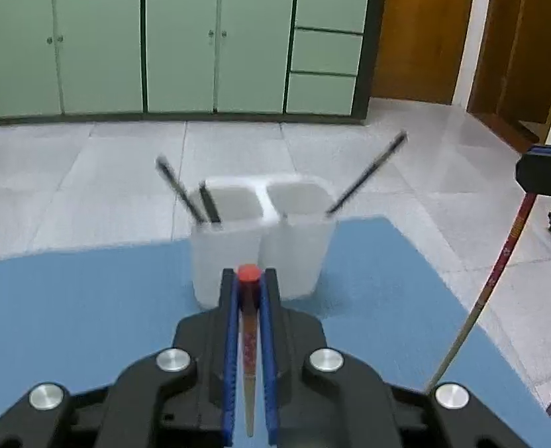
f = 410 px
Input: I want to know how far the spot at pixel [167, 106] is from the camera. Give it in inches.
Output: ~78.6 inches
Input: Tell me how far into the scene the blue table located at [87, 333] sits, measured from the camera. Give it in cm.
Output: ~38.4 centimeters
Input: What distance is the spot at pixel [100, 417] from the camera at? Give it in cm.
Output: ~6.9 centimeters
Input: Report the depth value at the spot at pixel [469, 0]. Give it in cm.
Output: ~232.6 centimeters
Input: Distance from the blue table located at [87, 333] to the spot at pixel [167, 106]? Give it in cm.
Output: ~180.4 centimeters
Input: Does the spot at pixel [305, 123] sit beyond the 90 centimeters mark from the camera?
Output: yes
